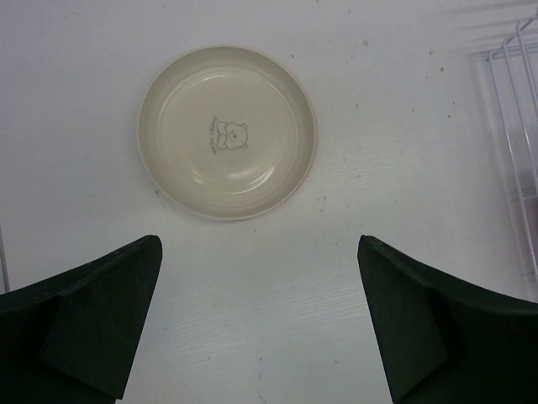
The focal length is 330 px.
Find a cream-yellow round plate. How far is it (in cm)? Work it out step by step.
Location: (227, 121)
Edge pixels: (151, 87), (304, 178)
Span in the image = √((304 - 151)² + (178 - 87)²) = 178 px
Physical span ≈ 20.2 cm
Depth = focal length × physical span / span in the image = 330 × 20.2 / 178 = 37.4 cm
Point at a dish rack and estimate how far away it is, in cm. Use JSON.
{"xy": [513, 62], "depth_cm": 43.2}
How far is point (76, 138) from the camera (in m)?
0.38
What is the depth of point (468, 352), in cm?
6.8
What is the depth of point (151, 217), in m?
0.38
